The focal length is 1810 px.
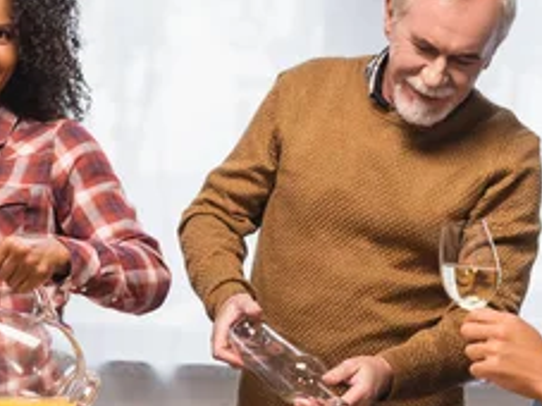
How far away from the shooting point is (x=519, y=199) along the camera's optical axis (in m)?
2.26

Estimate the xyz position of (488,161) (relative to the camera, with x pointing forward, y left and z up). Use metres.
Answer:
(2.25, -0.27, 0.05)

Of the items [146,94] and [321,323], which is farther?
[146,94]

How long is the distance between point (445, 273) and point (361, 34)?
162cm

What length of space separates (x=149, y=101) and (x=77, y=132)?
4.03 ft

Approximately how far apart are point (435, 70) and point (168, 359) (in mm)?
1474

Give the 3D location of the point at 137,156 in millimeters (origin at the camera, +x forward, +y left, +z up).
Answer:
(3520, 260, 91)

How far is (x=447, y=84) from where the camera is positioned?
218 centimetres

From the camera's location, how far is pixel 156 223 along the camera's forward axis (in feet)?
11.5

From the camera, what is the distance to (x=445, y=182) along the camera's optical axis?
2.25 meters

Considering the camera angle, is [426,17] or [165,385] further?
[165,385]

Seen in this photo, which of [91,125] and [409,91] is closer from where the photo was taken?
[409,91]

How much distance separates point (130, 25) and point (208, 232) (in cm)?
128

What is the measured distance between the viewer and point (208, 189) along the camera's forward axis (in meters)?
2.38

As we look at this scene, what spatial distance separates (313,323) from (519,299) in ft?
0.84

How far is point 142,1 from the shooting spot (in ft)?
11.5

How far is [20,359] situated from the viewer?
5.83ft

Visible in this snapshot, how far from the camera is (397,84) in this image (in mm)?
2235

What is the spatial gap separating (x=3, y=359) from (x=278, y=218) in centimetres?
62

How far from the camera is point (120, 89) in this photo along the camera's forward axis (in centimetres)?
352

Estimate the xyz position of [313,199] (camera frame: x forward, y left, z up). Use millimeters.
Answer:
(2275, -54, 4)
